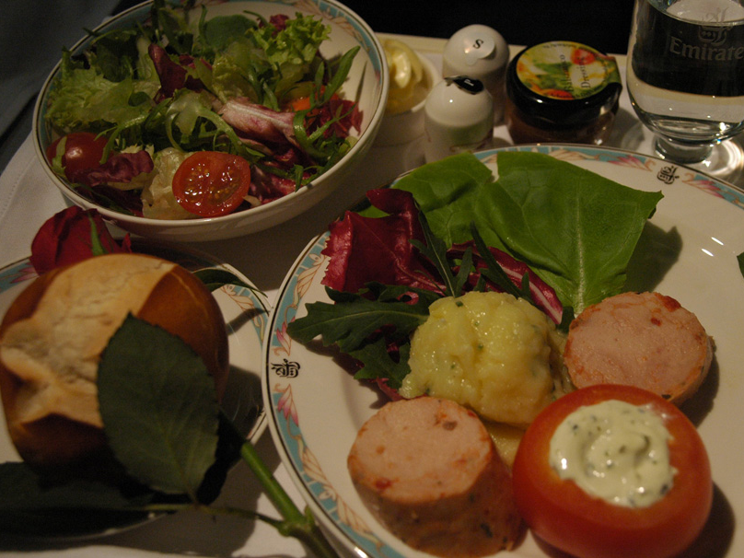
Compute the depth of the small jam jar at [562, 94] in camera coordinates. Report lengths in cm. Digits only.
31.1
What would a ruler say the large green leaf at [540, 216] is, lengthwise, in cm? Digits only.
8.7
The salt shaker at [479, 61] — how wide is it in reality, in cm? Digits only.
3.1
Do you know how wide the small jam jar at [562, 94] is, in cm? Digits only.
4.2
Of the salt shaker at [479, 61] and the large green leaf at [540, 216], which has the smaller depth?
large green leaf
